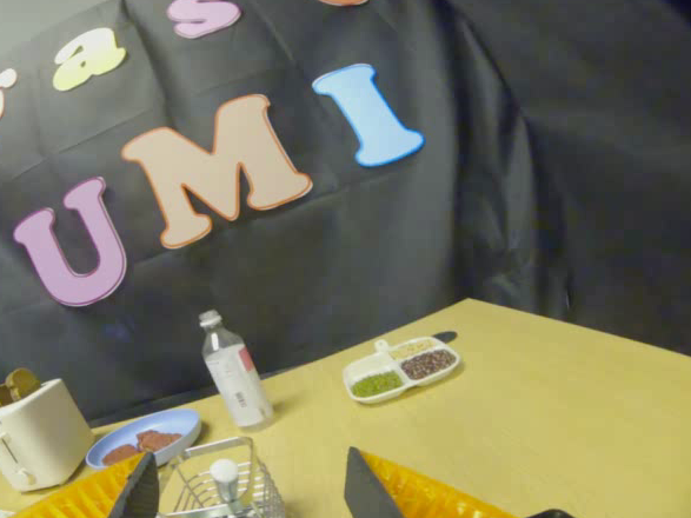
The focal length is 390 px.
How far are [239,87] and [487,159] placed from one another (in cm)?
60.0

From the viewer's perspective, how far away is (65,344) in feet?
2.550

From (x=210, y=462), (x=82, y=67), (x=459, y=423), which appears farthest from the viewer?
(x=82, y=67)

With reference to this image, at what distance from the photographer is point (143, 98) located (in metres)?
0.794

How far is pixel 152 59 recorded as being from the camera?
0.798 m

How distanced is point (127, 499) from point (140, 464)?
24mm

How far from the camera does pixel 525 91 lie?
0.767 m

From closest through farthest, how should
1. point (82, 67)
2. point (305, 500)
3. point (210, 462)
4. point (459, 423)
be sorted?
point (305, 500), point (459, 423), point (210, 462), point (82, 67)

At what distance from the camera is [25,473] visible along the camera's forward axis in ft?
1.057

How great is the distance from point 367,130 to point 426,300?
0.445 metres

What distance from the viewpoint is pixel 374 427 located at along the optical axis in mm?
389

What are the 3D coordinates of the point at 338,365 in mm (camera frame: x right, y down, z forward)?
(-8, 204, 629)

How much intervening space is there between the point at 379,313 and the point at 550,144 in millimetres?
613

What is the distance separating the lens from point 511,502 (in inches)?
8.22

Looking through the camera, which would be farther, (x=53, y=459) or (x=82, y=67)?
(x=82, y=67)

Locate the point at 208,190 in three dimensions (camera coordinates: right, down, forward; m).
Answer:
(-0.295, -0.183, 0.811)

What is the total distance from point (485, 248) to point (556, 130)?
0.373 metres

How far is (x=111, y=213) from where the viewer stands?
78.9cm

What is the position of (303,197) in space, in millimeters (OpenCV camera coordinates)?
(-88, -156, 834)

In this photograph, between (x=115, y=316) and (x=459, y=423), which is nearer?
(x=459, y=423)

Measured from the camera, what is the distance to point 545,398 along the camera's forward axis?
0.336 metres

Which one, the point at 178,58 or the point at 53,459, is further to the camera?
the point at 178,58

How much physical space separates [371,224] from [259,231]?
9.52 inches
